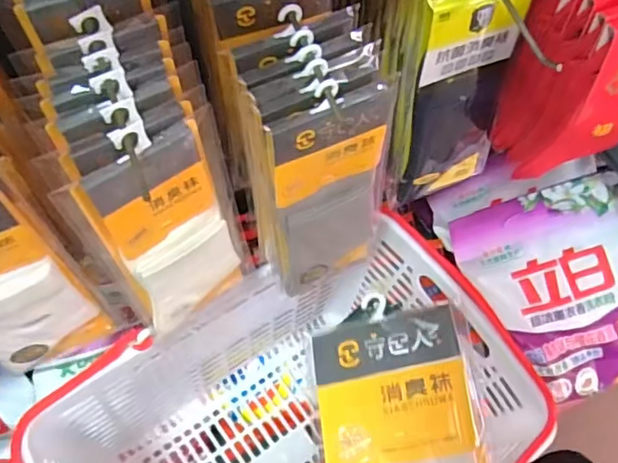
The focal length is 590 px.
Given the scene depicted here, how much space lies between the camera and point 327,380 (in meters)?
0.361

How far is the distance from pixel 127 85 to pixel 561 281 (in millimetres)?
624

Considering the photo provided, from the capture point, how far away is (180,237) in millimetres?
445

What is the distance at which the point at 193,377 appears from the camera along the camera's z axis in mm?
747

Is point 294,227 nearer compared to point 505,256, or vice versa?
point 294,227

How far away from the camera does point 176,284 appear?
480mm

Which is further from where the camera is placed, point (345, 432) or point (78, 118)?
point (78, 118)

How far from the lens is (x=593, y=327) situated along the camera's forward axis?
0.773 m

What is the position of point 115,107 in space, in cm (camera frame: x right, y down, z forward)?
(-11.6, -7.4, 35.6)

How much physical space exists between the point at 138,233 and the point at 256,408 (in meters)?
0.407

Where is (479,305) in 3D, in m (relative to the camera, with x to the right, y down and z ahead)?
(0.183, 0.079, 0.619)

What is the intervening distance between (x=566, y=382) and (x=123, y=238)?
2.027ft

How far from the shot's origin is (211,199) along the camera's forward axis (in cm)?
44.3

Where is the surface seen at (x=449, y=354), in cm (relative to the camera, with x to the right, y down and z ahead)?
(8.2, 7.2, 33.8)

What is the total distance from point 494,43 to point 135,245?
32.6 cm

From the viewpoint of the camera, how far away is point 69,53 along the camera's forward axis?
39.3cm

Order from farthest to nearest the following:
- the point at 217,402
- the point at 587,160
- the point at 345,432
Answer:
the point at 587,160
the point at 217,402
the point at 345,432

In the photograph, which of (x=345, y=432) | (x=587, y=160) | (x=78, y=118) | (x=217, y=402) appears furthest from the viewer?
(x=587, y=160)

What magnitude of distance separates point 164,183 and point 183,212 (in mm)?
38

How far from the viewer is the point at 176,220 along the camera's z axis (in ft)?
1.405

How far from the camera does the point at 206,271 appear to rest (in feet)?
1.631

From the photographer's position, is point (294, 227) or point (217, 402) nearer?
point (294, 227)

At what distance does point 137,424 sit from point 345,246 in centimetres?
36.7
